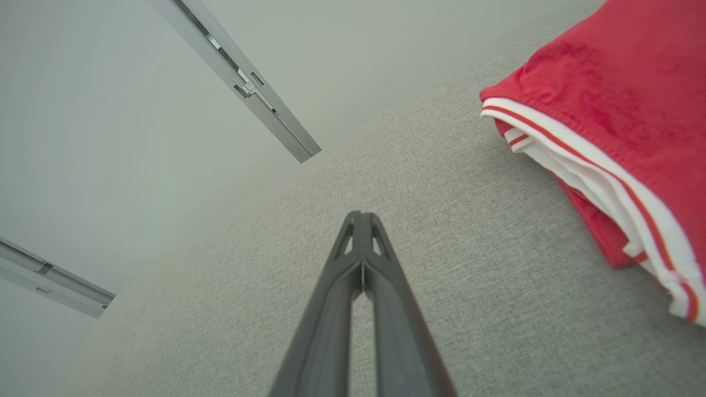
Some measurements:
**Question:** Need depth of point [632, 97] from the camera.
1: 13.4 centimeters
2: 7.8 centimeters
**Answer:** 1

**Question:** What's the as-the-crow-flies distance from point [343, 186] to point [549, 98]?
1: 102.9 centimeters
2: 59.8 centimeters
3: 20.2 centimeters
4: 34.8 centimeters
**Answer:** 3

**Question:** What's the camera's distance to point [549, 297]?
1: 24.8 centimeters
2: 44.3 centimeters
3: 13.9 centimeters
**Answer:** 3

